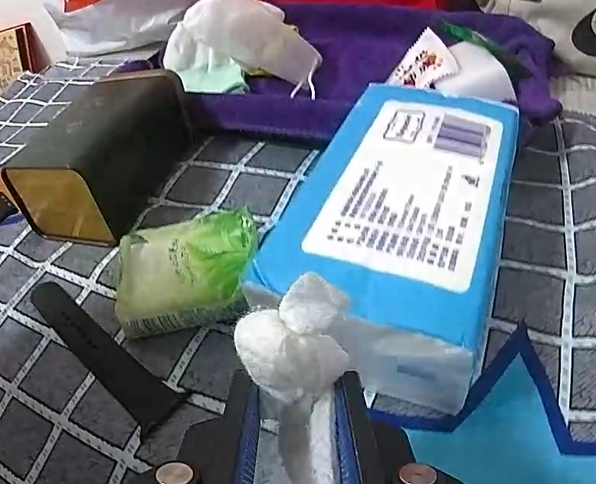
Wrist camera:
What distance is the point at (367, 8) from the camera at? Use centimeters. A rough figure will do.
43 cm.
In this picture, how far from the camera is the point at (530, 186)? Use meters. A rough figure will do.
0.27 m.
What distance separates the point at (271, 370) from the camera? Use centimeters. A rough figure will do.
11 cm.
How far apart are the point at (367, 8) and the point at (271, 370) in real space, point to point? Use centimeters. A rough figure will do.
42 cm.
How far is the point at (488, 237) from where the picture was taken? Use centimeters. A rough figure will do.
17 cm.
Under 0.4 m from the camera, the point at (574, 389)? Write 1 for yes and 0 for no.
1
